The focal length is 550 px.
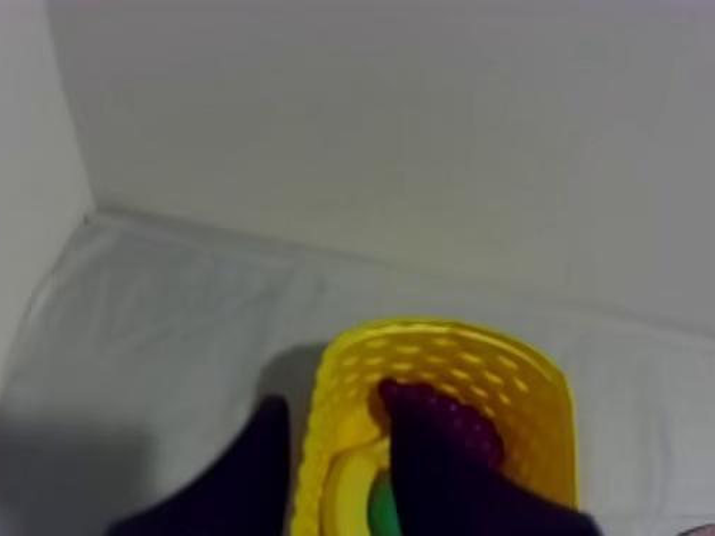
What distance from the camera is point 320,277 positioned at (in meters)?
0.552

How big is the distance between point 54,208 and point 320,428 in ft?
1.114

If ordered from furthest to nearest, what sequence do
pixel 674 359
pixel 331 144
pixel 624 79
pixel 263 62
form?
pixel 674 359 > pixel 331 144 > pixel 263 62 > pixel 624 79

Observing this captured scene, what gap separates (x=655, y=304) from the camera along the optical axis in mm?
539

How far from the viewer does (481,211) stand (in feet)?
1.618

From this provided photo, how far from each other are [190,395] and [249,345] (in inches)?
2.83

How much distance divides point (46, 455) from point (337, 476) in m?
0.254

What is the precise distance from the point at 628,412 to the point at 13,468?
0.580 meters

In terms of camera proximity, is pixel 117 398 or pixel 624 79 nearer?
pixel 624 79

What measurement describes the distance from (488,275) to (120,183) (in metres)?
0.397

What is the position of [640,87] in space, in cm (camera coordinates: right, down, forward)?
(21.6, -13.7, 36.4)

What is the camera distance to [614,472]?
45.1 centimetres

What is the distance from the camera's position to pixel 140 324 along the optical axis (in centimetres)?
49.5

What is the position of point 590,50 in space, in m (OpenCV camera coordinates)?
(0.170, -0.157, 0.352)

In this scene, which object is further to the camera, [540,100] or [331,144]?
[331,144]

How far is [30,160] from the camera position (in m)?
0.421

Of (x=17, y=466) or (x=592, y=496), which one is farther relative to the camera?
(x=592, y=496)

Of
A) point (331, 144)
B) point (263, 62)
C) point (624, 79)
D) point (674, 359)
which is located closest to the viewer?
point (624, 79)

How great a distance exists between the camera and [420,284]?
55.9cm

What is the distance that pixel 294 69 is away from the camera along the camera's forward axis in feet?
1.345

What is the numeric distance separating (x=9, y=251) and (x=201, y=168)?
0.657 feet

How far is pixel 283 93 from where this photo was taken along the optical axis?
0.430m

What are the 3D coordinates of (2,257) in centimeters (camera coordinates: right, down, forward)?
(-30.7, -1.0, 40.7)
